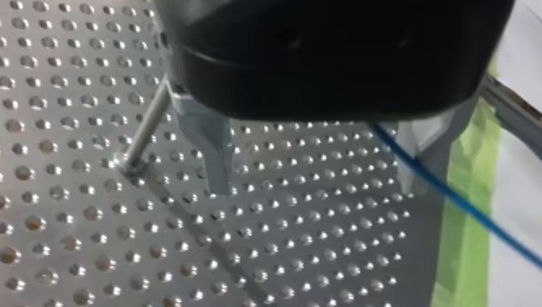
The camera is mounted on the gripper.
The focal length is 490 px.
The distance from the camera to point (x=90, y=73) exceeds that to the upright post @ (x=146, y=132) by 4.5 cm.
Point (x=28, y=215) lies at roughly 25.4 cm from the camera.
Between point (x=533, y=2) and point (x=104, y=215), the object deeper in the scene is point (x=533, y=2).
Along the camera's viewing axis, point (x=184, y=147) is 31.6 cm out.
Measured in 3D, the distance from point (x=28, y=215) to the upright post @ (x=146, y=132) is 7.2 cm.
